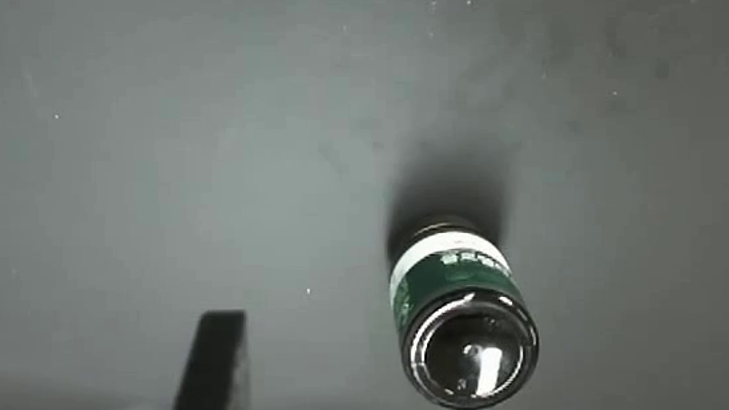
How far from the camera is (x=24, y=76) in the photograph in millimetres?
506

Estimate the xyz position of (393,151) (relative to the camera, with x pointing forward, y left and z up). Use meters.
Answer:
(0.533, -0.015, 0.029)

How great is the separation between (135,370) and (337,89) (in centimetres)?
20.5

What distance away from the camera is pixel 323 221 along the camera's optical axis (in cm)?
54.3

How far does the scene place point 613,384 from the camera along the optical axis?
59.2 centimetres

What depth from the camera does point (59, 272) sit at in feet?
1.785

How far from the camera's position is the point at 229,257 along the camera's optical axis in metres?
0.547

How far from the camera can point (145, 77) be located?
1.673ft

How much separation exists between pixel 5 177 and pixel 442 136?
237mm

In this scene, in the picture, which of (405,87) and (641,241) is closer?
(405,87)

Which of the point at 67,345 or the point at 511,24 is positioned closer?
the point at 511,24

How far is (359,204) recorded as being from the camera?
0.542m

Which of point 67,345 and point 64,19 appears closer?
point 64,19

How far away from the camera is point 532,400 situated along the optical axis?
23.36 inches

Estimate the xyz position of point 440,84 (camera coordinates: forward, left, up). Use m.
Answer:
(0.522, -0.040, 0.064)

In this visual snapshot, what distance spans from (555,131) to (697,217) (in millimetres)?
100

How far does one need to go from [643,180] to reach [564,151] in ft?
0.160

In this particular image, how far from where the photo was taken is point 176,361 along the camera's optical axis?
567 mm

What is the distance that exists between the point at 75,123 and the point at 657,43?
0.311 meters

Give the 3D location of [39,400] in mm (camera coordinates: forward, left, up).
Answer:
(571, 194, -116)

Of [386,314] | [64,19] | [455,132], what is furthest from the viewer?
[386,314]

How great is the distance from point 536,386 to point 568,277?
0.073 metres

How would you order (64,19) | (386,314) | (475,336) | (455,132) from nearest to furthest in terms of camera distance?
1. (475,336)
2. (64,19)
3. (455,132)
4. (386,314)
